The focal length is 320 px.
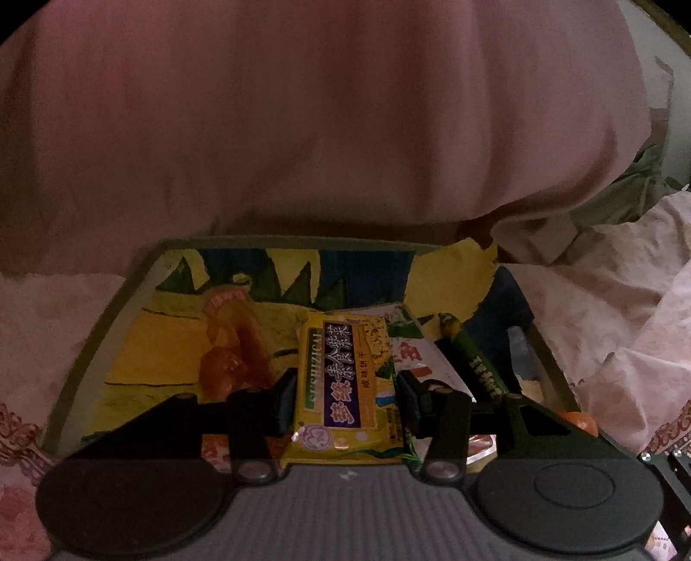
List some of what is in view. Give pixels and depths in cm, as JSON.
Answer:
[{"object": "yellow cracker packet", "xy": [346, 384], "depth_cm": 14.0}, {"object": "printed box", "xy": [143, 345], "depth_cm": 22.6}]

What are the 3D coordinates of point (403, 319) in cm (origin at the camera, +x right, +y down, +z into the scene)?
(4.2, 1.7, 25.9)

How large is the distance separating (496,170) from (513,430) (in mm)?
306

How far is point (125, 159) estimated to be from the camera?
33.1 centimetres

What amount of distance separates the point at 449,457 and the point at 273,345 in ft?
0.649

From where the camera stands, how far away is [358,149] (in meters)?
0.318

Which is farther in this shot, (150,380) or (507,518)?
(150,380)

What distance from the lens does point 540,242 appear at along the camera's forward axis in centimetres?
35.3

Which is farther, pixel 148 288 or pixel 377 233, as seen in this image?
pixel 377 233

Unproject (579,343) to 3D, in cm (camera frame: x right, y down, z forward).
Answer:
(21.0, 4.1, 23.7)

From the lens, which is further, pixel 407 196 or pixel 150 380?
pixel 407 196

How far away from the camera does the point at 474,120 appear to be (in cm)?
26.1

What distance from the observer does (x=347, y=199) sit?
342 millimetres

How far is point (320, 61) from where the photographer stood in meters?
0.276

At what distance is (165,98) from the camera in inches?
11.65

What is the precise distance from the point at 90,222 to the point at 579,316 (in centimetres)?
64.4

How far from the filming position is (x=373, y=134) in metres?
0.304

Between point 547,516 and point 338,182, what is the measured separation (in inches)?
13.59
